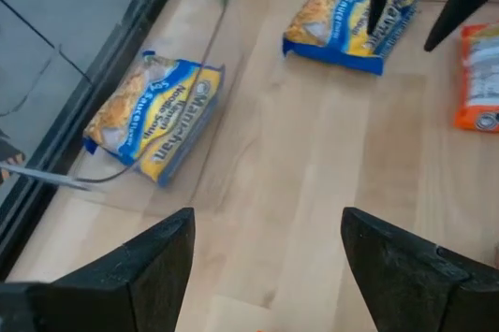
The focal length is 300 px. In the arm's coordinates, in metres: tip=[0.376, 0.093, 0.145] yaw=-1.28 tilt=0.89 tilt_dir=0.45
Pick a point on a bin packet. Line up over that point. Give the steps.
Bin packet: pixel (153, 118)
Spot straight below the gripper: (293, 288)
Gap right in the picture ≈ -0.120 m
Gap up in the picture ≈ 0.152 m
Picture right, in the arm's axes = (cos(yaw), sin(yaw)) = (cos(-1.28), sin(-1.28)) = (0.287, -0.958)
Picture up, in the arm's axes = (-sin(yaw), cos(yaw)) = (0.958, 0.287)
Move = gap right * picture right + gap up * picture up = -0.120 * (0.287, -0.958) + 0.152 * (0.958, 0.287) = (0.111, 0.159) m
New position = tip + move = (0.376, 0.093) + (0.111, 0.159) = (0.487, 0.252) m
Length of the move = sqrt(0.111^2 + 0.159^2) = 0.194 m
Lined up before the move (within 0.02 m)? 0.194 >= 0.02, so no
